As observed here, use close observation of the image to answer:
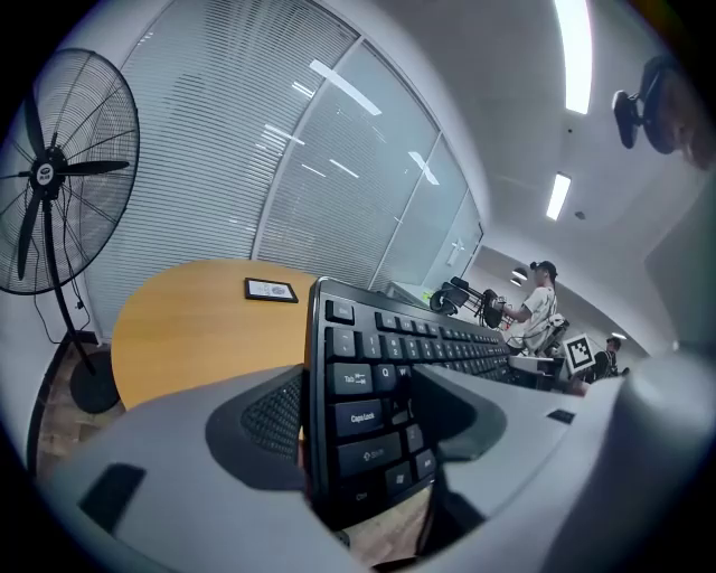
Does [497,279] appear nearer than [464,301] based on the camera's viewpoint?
No

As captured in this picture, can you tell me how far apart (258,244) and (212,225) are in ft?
0.911

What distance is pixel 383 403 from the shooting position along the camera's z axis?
0.079 metres

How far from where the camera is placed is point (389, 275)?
1799mm

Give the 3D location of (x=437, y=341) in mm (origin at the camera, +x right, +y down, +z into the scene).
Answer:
(58, 42, 116)

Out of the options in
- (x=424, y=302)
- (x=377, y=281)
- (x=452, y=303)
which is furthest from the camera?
(x=377, y=281)

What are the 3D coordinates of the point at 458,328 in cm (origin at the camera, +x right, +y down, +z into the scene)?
(8.9, 3.9, 13.8)

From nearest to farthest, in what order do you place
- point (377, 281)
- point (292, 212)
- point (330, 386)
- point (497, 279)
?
point (330, 386)
point (292, 212)
point (377, 281)
point (497, 279)

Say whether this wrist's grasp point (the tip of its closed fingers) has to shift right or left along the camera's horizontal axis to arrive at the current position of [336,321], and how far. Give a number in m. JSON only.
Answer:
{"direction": "left", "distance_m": 0.022}

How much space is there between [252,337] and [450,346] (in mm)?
467

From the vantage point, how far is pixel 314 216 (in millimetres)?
1014

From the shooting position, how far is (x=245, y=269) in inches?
28.04

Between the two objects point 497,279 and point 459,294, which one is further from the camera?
point 497,279

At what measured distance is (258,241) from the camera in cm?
87.1

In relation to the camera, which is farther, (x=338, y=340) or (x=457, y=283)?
(x=457, y=283)

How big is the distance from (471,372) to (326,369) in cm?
12.3

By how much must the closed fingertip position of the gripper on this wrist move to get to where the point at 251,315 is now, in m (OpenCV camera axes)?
(-0.349, 0.039, 0.363)

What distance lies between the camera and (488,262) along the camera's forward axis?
3.656m

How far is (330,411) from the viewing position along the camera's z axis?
0.067 m

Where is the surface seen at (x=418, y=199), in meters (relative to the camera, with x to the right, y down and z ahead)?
(0.573, -0.837, 1.488)

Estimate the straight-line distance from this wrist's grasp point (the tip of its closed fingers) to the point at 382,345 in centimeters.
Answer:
2.2

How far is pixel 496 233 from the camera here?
10.283 ft

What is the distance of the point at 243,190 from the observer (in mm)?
697

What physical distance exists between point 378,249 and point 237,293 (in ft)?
3.943

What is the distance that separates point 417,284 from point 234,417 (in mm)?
2426

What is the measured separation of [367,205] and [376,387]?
4.277 feet

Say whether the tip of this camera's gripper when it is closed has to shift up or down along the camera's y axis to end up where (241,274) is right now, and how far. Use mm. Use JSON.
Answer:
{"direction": "up", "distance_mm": 102}
